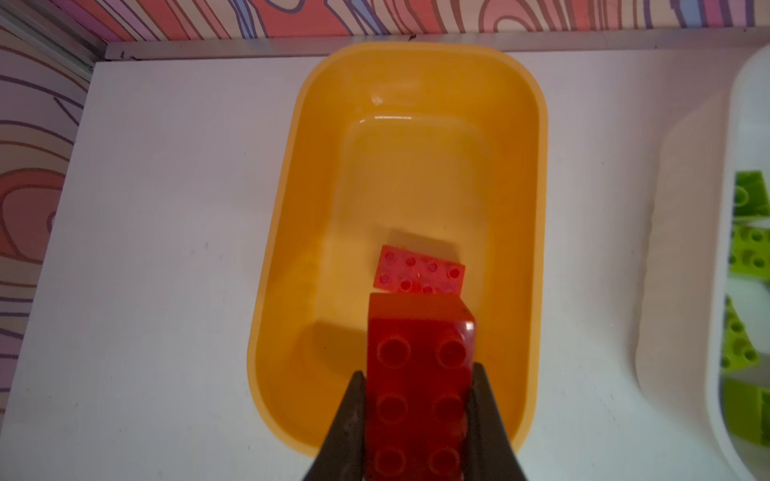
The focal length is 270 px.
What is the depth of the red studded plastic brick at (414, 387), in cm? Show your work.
True size ≈ 2.9 cm
Edge pixels: (366, 386), (469, 389)
Size in pixels = √((469 - 366)² + (389 - 386)²) = 103 px
Depth = focal length × true size / size in pixels = 270 × 2.9 / 103 = 7.6 cm
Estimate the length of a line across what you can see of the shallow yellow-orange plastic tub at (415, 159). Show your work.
True size ≈ 16.3 cm
Edge pixels: (268, 245), (542, 255)
Size in pixels = √((542 - 268)² + (255 - 245)²) = 274 px
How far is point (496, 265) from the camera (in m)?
0.203
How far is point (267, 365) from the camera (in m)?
0.165
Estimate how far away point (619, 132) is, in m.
0.222
